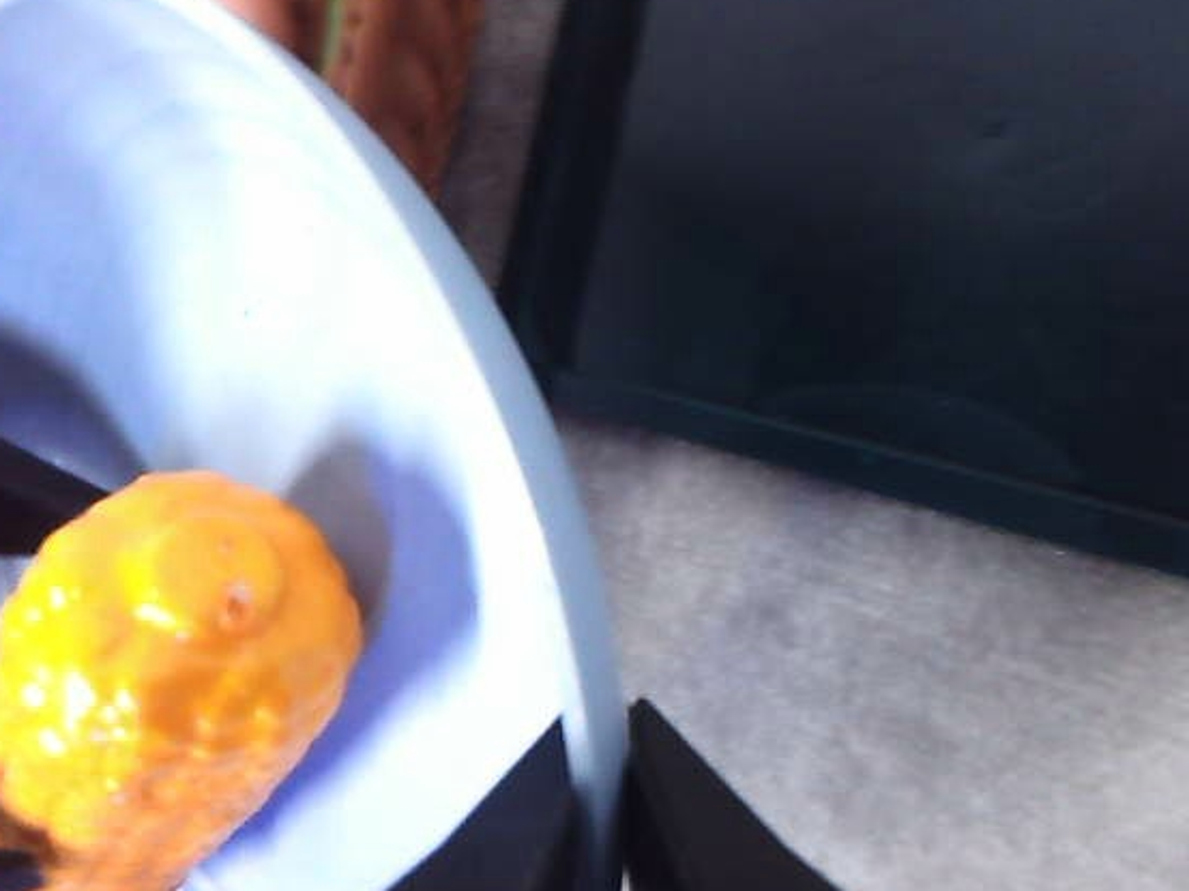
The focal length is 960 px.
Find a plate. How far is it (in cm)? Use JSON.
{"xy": [183, 267], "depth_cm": 15.5}
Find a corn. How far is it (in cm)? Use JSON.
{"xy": [162, 673], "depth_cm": 12.0}
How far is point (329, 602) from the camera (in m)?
0.134
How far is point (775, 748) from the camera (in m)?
0.236
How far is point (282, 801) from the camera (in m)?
0.159
